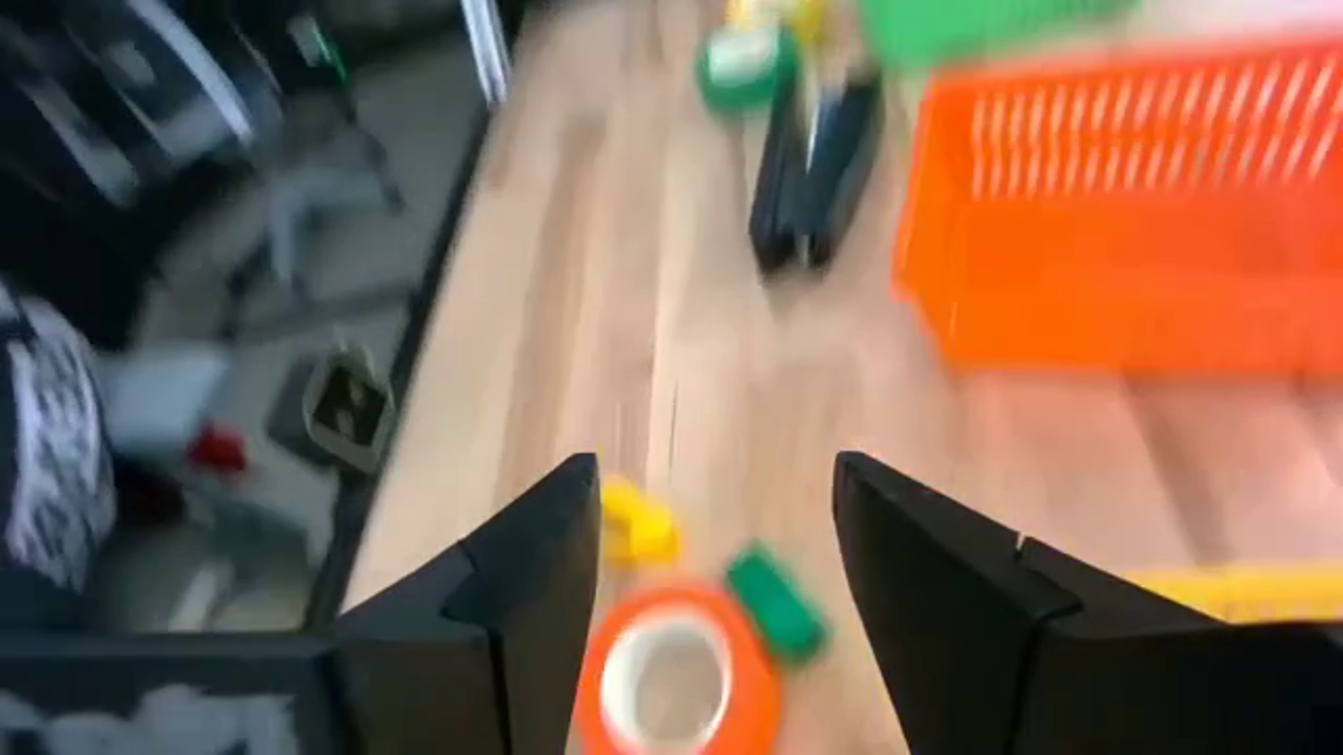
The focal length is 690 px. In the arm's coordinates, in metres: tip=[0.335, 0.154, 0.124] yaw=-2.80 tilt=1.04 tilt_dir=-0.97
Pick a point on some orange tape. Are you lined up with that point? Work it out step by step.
Orange tape: at (662, 672)
Going straight down, the gripper lands at: (878, 672)
Offset right in the picture ≈ -0.071 m
Offset up in the picture ≈ 0.006 m
Picture right, in the arm's axes = (cos(yaw), sin(yaw)) = (cos(-2.80), sin(-2.80)) = (-0.942, -0.335)
Picture up, in the arm's axes = (-sin(yaw), cos(yaw)) = (0.335, -0.942)
Move = offset right × picture right + offset up × picture up = -0.071 × (-0.942, -0.335) + 0.006 × (0.335, -0.942) = (0.069, 0.018) m
New position = tip + move = (0.335, 0.154) + (0.069, 0.018) = (0.404, 0.172) m
Distance to move = √(0.069² + 0.018²) = 0.071 m
Lined up (within 0.02 m)? 0.071 ≥ 0.02, so no
